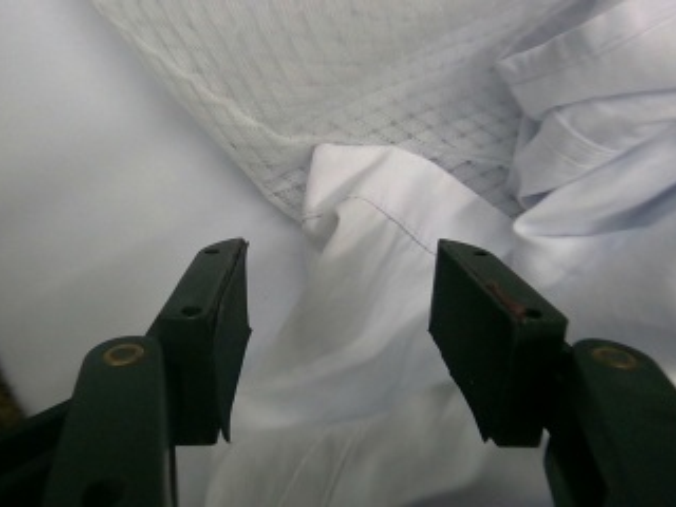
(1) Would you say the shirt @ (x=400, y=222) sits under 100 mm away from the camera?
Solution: Nope
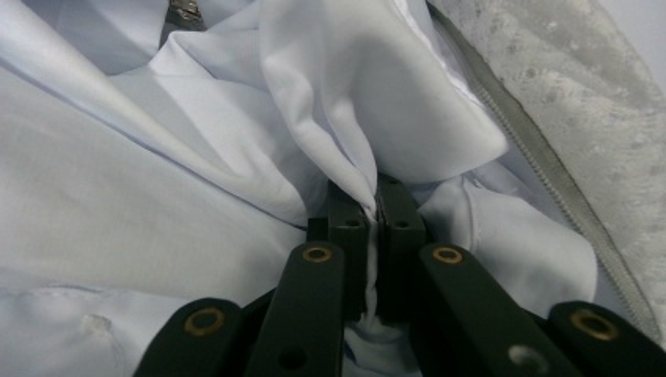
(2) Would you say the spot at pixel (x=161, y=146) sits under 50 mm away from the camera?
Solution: Nope
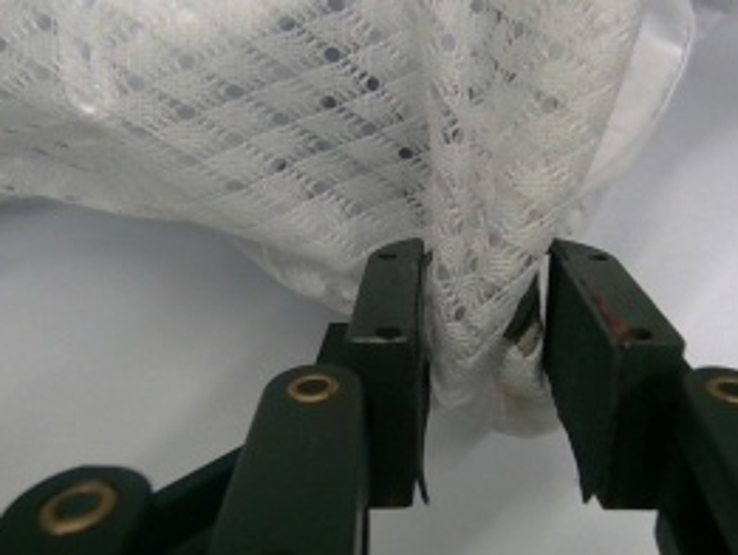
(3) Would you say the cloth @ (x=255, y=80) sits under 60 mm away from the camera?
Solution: Nope
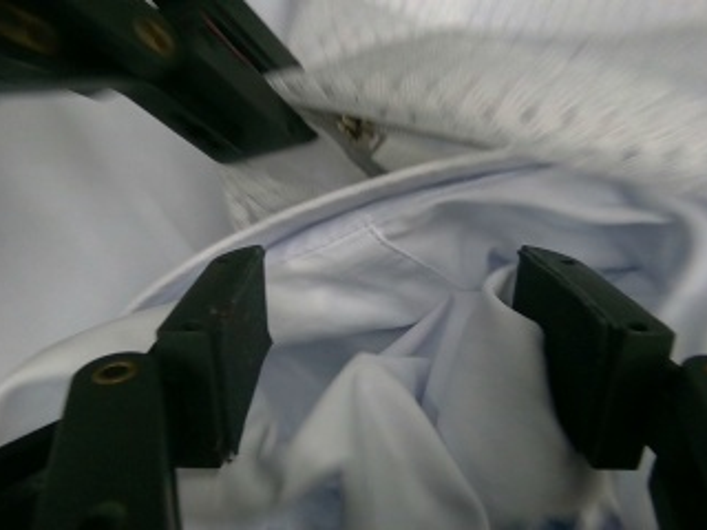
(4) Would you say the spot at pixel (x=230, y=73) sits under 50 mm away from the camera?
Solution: Nope
